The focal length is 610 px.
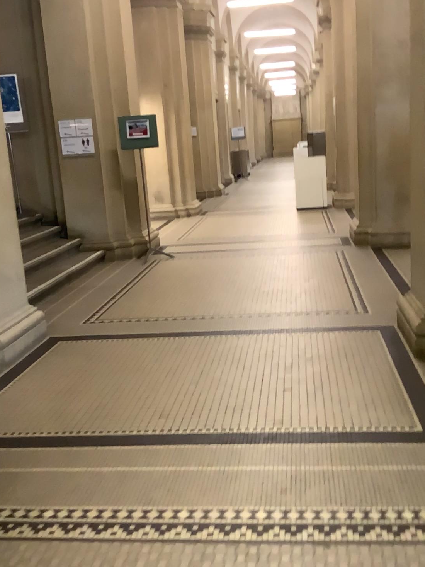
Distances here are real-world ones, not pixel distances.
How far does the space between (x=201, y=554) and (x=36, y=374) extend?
221 centimetres

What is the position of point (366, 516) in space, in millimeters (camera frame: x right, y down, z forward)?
(589, 892, 2377)

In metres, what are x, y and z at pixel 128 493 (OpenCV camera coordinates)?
(-0.36, 0.89, 2.66)

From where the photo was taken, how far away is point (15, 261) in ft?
15.2

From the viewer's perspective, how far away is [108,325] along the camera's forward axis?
500cm

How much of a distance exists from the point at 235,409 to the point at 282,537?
3.70 ft

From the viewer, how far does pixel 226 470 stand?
9.16ft

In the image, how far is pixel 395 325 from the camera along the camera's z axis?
14.8 ft

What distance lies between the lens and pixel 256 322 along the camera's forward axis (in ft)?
16.0

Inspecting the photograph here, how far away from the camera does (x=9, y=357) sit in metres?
4.32

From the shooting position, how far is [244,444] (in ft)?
9.89

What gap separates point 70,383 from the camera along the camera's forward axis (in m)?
3.92

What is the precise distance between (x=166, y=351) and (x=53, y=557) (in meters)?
2.18

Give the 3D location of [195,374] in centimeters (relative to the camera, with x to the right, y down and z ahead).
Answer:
(-11, 58, 394)

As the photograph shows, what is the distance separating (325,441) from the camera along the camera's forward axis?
298cm
